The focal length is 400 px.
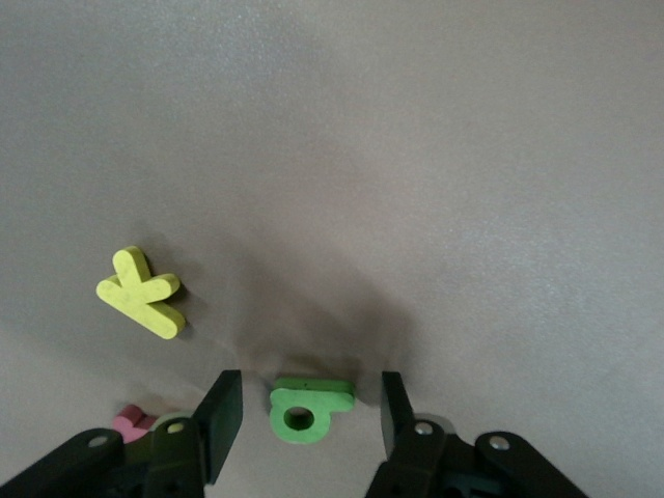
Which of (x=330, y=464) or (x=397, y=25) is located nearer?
(x=397, y=25)

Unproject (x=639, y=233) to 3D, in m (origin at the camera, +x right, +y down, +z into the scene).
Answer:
(0.108, -0.007, 0.141)

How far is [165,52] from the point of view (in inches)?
5.28

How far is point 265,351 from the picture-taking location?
15.6cm

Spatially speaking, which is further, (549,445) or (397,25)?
(549,445)

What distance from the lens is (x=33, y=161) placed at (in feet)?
0.471

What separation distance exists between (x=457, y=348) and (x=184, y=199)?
0.115m

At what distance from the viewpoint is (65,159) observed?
0.143 metres

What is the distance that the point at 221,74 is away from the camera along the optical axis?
0.135 meters

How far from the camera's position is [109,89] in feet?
0.450

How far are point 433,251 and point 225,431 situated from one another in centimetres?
9.5

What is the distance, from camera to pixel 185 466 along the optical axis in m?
0.090

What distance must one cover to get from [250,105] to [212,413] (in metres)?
0.102

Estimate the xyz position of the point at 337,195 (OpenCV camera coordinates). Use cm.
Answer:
(0.1, -2.0, 14.2)

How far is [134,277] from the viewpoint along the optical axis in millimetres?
143

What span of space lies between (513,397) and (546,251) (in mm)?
59
